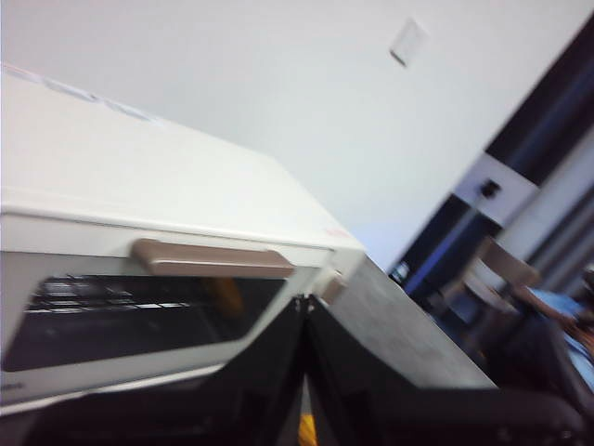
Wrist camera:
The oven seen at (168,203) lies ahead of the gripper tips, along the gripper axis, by 176 millimetres.
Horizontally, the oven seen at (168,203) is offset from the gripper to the left.
